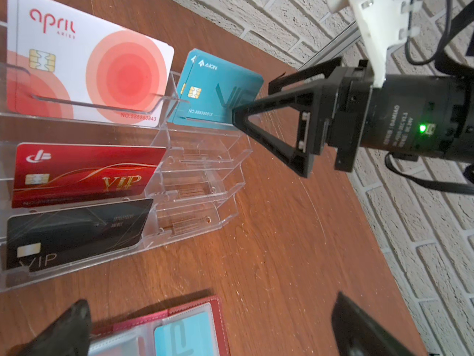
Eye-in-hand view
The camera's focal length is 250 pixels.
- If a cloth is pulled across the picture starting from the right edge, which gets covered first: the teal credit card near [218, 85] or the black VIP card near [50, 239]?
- the teal credit card
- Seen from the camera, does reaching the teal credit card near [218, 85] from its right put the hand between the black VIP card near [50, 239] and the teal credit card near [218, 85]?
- no
